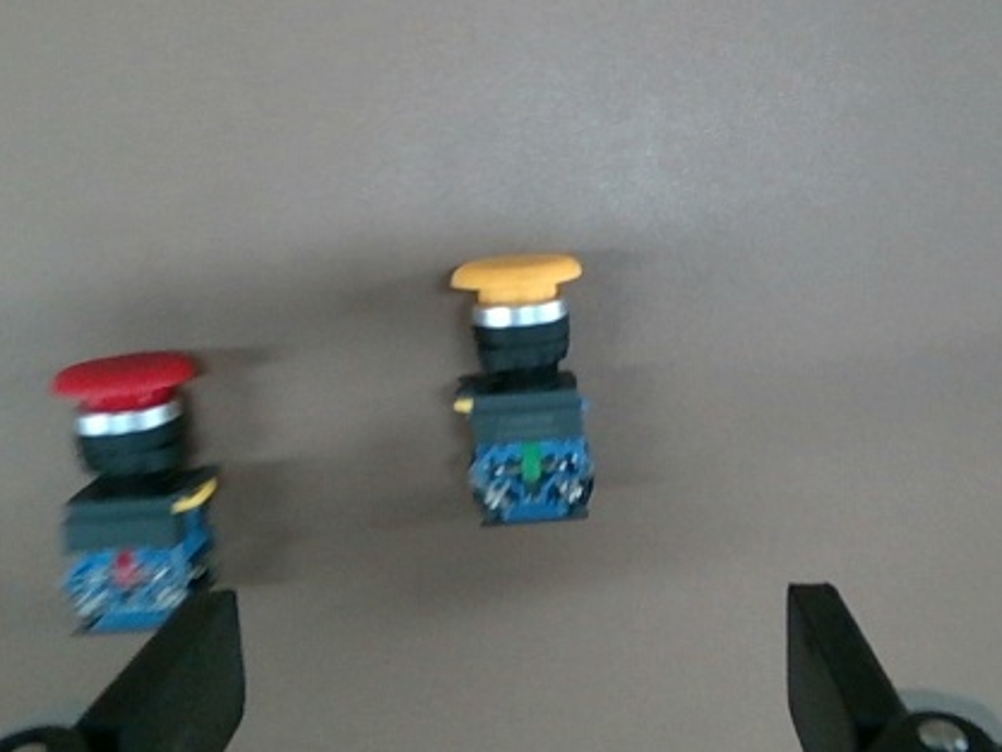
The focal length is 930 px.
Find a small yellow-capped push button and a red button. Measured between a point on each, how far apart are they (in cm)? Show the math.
Small yellow-capped push button: pixel (513, 279), depth ≈ 28.2 cm
Red button: pixel (118, 383), depth ≈ 27.1 cm
Difference across the image ≈ 11.9 cm
Depth difference = 28.2 − 27.1 = 1.1 cm
Total distance = √(difference across the image² + depth difference²) = √(11.9² + 1.1²) = 12.0 cm
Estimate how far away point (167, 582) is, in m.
0.279
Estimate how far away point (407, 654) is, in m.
0.312
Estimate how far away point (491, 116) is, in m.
0.305
